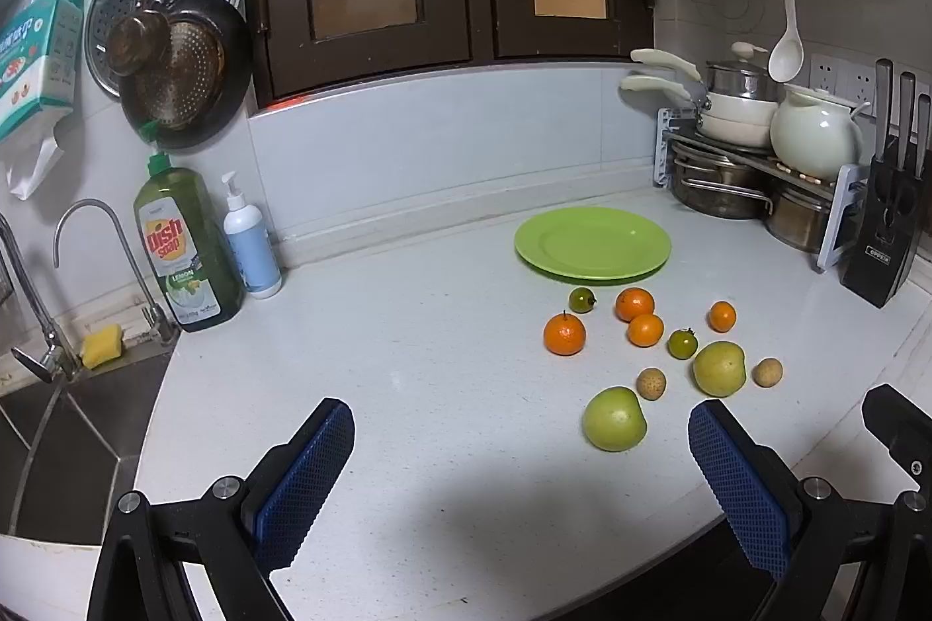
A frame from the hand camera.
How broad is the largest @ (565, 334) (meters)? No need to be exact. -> 0.04 meters
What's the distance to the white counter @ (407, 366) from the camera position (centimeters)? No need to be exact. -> 39 centimeters
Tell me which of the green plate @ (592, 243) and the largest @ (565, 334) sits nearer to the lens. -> the largest
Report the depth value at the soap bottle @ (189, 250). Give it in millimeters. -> 398 millimeters
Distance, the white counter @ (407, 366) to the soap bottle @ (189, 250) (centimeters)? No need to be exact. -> 34 centimeters
